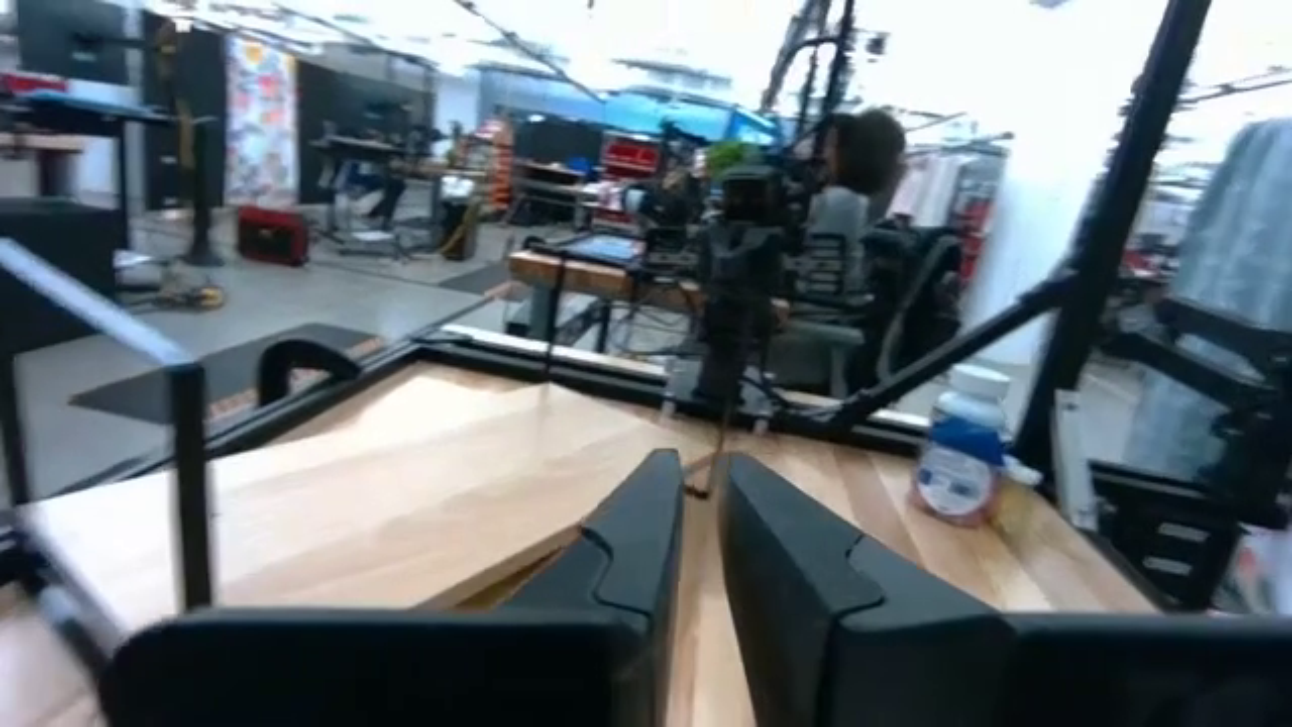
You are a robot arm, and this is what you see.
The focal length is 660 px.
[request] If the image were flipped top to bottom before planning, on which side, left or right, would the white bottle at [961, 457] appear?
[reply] right
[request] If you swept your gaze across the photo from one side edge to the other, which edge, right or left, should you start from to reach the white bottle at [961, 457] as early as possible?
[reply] right
